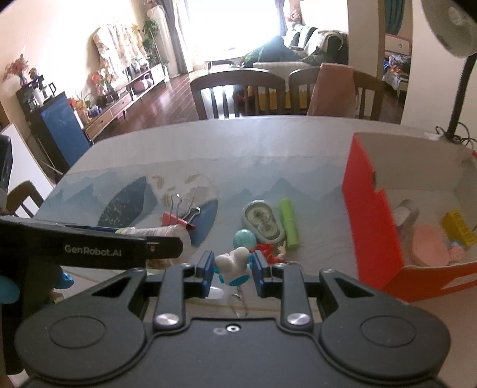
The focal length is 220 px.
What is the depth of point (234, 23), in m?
3.277
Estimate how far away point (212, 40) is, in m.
3.576
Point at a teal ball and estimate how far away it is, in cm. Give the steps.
Position in the image: (244, 239)
Opposite edges: (233, 237), (257, 240)
Size in pixels = √((257 - 233)² + (240 - 237)²) = 24 px
Actual size ≈ 3.2 cm
Distance = focal length · actual size / size in pixels = 220 · 3.2 / 24 = 29.3 cm
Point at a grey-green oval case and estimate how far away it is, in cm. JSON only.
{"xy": [262, 222], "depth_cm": 30.6}
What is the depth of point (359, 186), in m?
0.255
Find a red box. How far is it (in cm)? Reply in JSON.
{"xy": [373, 215], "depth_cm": 20.7}
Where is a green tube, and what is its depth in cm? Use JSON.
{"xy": [289, 224], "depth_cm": 29.4}
